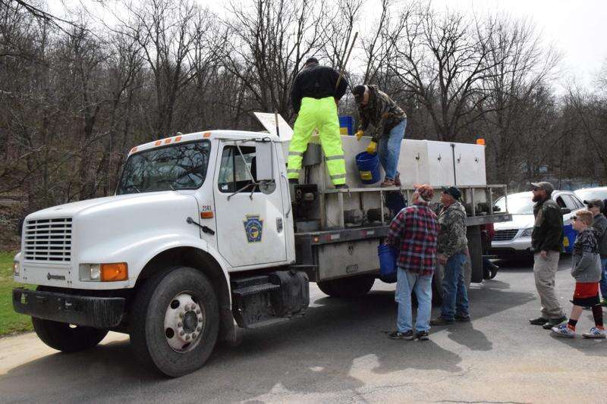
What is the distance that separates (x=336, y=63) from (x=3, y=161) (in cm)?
1255

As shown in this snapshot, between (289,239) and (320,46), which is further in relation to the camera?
(320,46)

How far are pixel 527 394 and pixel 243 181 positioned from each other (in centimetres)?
350

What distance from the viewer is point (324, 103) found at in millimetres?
7180

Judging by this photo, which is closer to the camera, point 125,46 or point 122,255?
point 122,255

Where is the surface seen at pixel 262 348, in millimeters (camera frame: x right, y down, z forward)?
(-476, 1716, 6371)

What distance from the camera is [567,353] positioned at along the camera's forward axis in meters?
5.70

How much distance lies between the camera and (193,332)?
17.5ft

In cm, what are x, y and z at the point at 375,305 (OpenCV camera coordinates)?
(118, 169, 892)

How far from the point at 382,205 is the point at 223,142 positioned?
2676 mm

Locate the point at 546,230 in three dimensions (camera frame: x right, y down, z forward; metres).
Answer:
(3.11, 0.36, 6.96)

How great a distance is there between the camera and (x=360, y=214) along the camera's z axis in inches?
287

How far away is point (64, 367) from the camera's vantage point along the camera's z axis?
5777 millimetres

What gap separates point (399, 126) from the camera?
790 centimetres

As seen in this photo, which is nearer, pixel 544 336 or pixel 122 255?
pixel 122 255

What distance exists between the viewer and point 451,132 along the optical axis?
2917 centimetres

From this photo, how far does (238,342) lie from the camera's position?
21.2 feet

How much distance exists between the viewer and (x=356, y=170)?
7.71 metres

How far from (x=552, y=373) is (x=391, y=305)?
3939 millimetres

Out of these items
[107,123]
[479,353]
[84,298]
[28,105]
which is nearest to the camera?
[84,298]

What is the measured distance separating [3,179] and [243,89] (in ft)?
34.5

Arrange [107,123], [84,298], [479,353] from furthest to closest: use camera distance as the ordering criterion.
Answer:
[107,123] → [479,353] → [84,298]

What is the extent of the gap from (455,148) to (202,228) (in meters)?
5.48
